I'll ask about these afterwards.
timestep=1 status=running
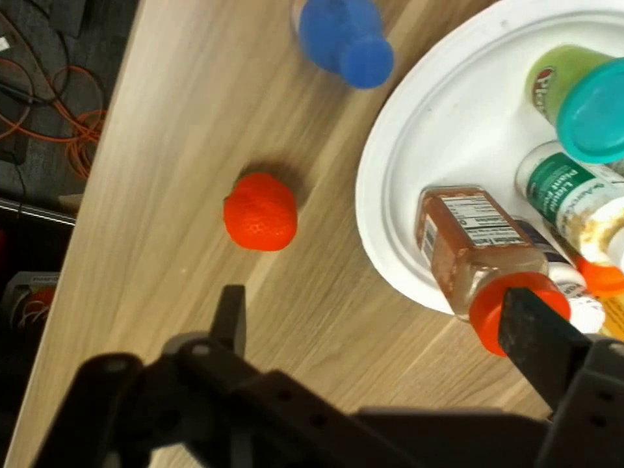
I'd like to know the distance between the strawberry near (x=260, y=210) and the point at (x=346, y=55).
12.4 cm.
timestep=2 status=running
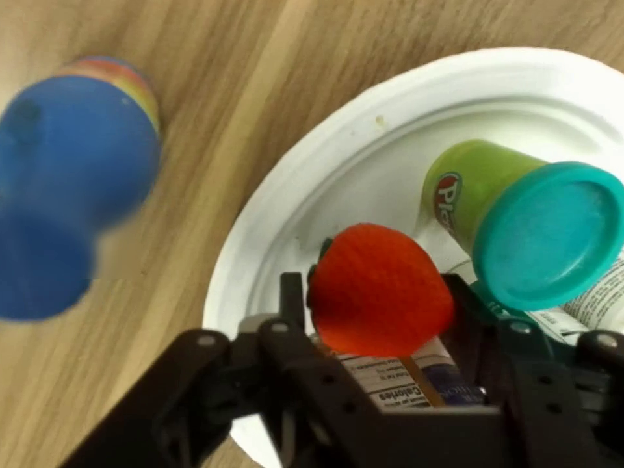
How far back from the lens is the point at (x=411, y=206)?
20.1 cm.
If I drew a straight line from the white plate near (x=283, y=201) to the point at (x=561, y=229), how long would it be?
8.9 cm.
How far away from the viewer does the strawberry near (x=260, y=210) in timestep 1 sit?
26.0 cm.
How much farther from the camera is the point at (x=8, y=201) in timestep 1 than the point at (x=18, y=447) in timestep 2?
120.3 cm.
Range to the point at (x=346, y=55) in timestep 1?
15.1 cm.
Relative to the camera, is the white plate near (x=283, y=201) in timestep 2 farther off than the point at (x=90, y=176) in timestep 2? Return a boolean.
True
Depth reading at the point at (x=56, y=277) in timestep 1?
143.7 cm.
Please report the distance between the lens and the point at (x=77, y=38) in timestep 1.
122.3 cm.
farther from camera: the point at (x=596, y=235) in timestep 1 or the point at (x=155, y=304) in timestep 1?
The point at (x=155, y=304) in timestep 1.
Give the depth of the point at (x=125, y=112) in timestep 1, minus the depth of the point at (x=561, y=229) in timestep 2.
10.5 cm.
